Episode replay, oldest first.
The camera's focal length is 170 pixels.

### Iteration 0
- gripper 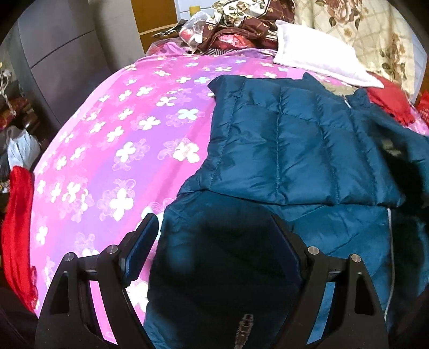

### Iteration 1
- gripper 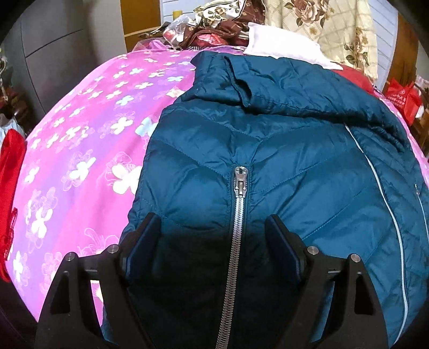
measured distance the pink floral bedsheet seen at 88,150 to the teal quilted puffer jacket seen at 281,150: 238 mm
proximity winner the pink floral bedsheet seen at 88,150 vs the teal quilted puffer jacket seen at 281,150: the teal quilted puffer jacket
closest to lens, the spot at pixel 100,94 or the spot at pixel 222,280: the spot at pixel 222,280
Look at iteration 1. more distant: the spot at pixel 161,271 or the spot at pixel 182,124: the spot at pixel 182,124
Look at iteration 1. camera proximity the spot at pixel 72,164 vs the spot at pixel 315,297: the spot at pixel 315,297
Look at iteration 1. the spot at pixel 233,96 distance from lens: 192 mm
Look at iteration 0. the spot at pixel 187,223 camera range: 139 mm
